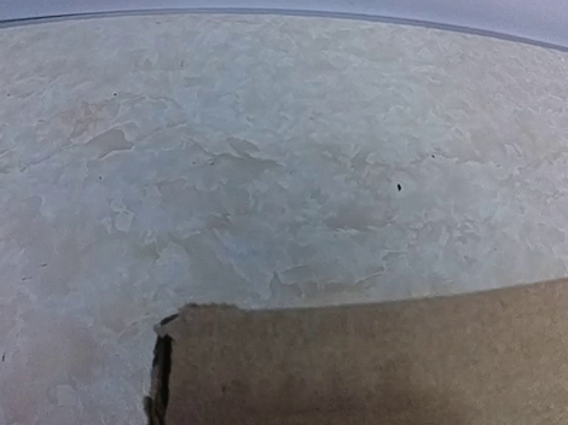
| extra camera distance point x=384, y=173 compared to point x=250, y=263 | 54mm |
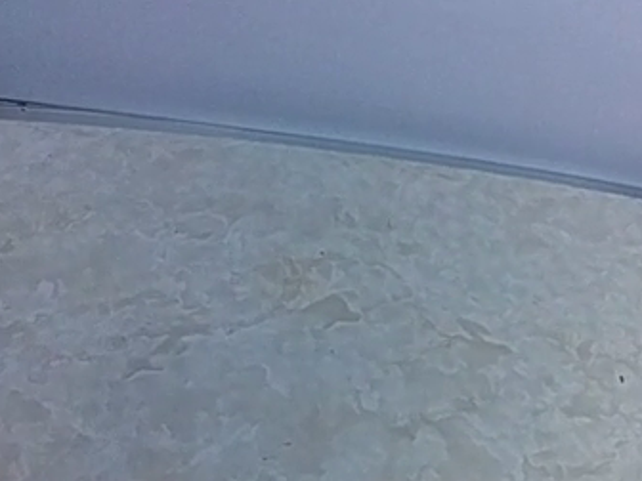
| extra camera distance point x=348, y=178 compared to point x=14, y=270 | 140mm |
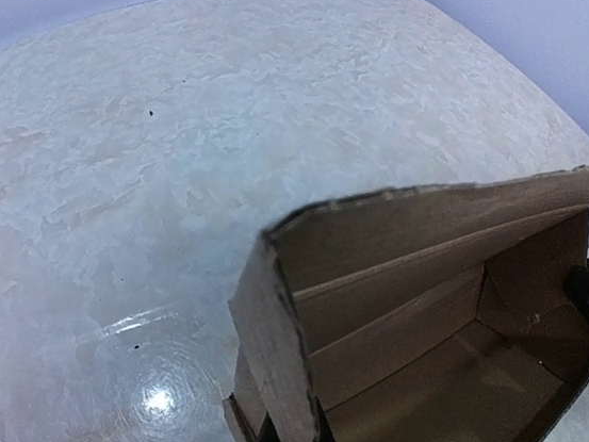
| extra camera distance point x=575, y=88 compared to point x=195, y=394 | 283mm |
